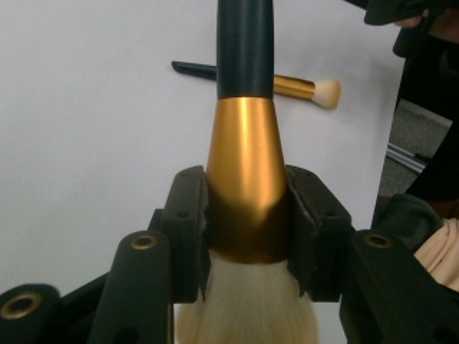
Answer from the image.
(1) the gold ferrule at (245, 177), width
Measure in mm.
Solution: 20 mm.
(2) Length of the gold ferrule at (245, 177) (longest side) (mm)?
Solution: 42 mm.
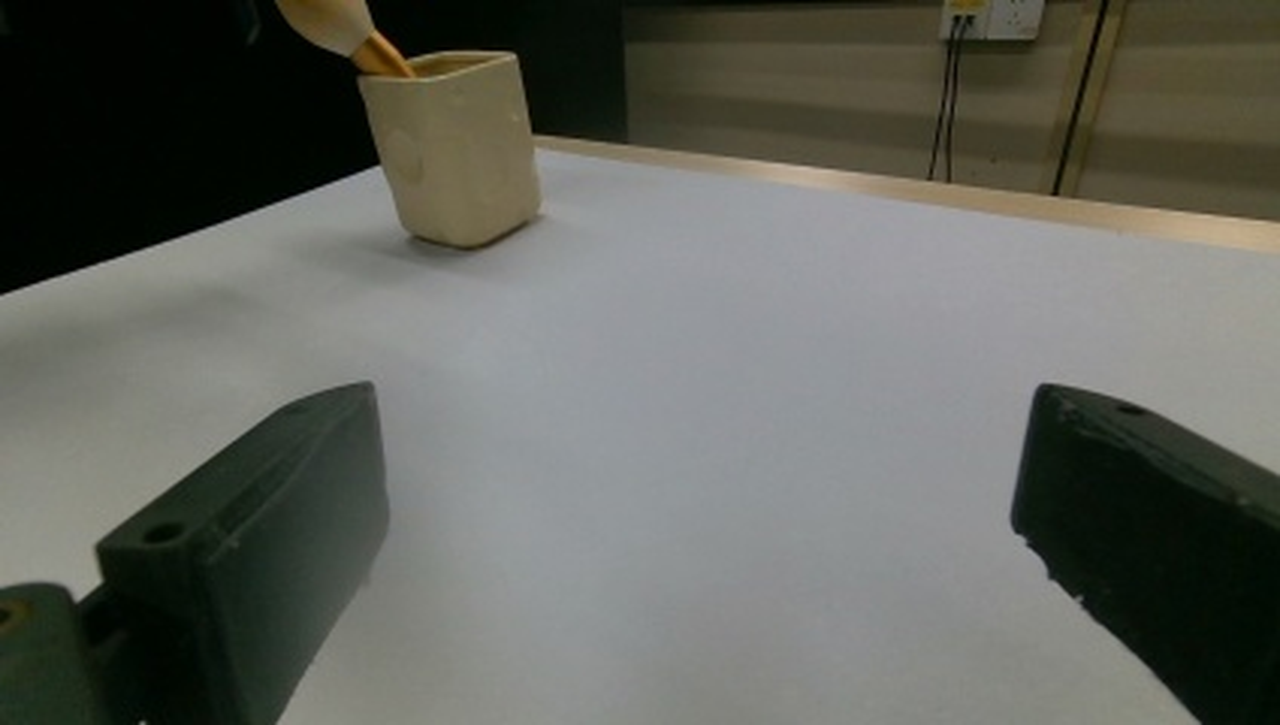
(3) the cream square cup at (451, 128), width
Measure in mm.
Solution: 98 mm.
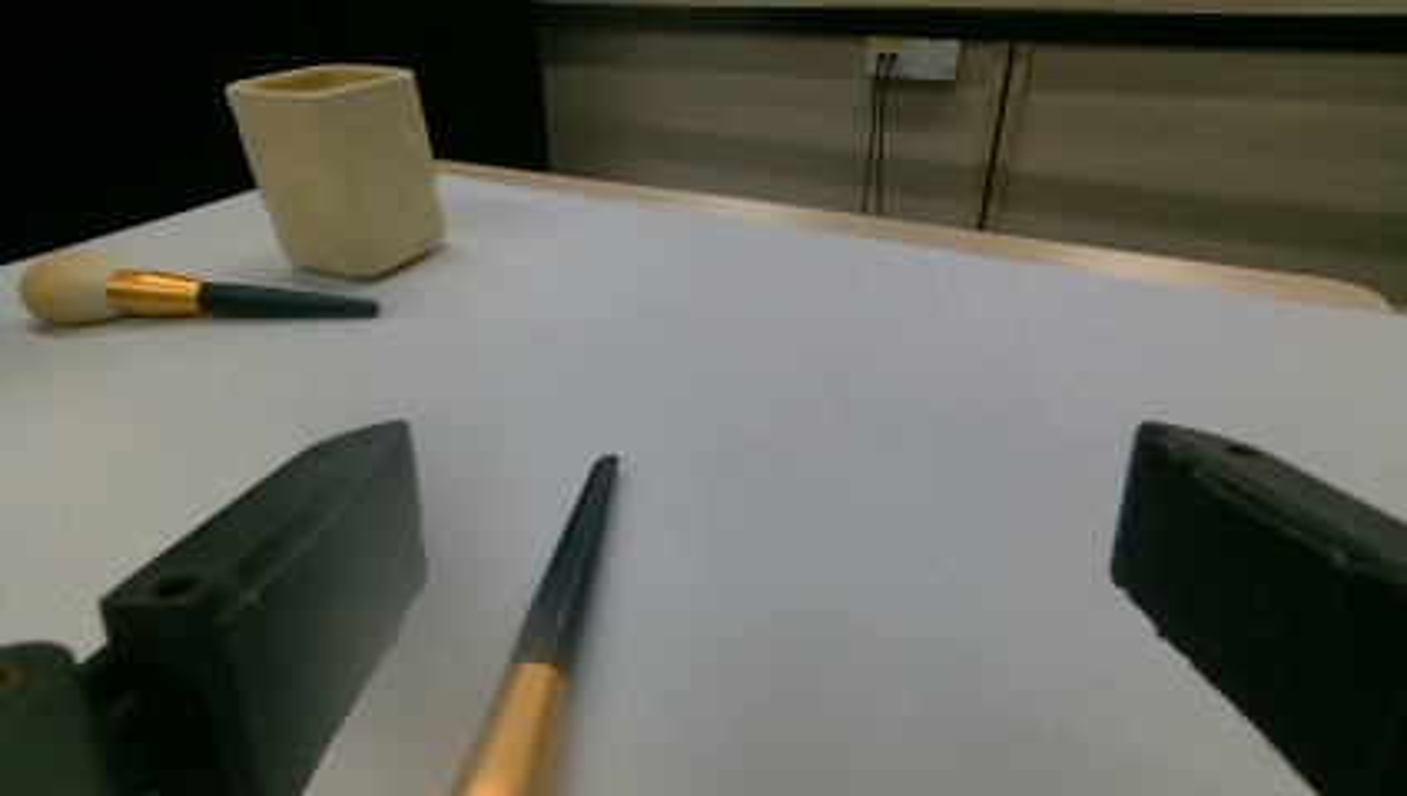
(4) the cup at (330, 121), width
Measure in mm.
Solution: 98 mm.
